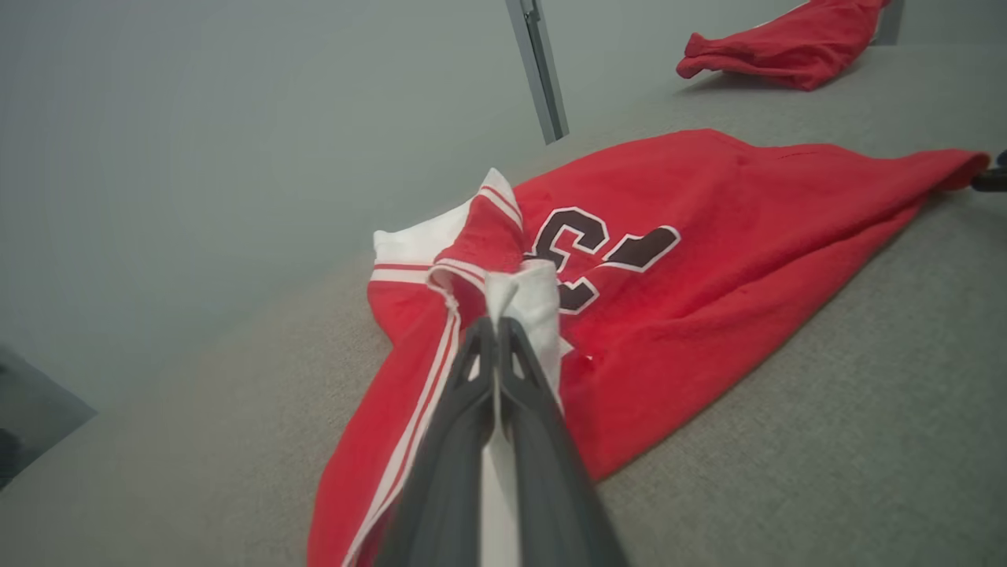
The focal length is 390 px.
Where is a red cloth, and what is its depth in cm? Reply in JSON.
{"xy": [805, 46], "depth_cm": 32.5}
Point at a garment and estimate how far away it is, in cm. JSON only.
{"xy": [704, 233], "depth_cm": 21.0}
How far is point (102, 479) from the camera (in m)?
0.251
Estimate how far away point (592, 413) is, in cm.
16.0
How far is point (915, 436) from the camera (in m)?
0.133
